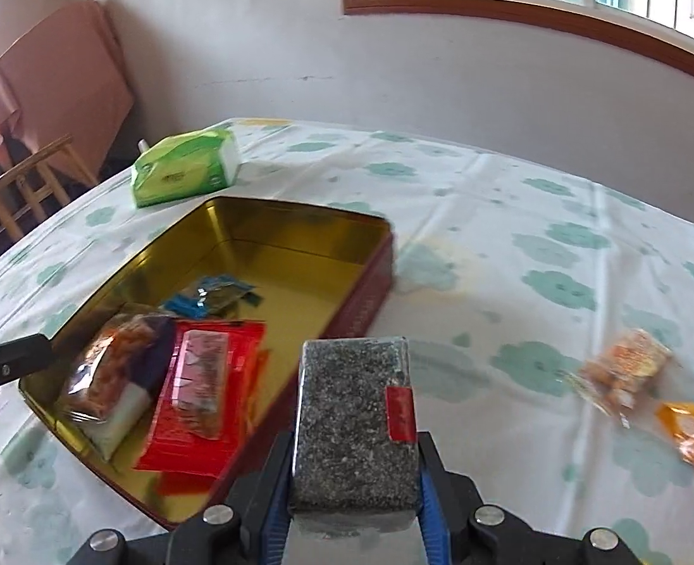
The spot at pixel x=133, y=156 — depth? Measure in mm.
~2237 mm

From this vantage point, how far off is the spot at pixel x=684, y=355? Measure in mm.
~221 mm

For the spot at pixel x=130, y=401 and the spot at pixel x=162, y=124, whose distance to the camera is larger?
The spot at pixel x=162, y=124

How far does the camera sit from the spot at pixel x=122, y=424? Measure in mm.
~196 mm

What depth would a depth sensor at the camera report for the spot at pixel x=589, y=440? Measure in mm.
~182 mm

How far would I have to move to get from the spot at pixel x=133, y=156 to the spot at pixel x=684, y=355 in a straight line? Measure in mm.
~2788 mm

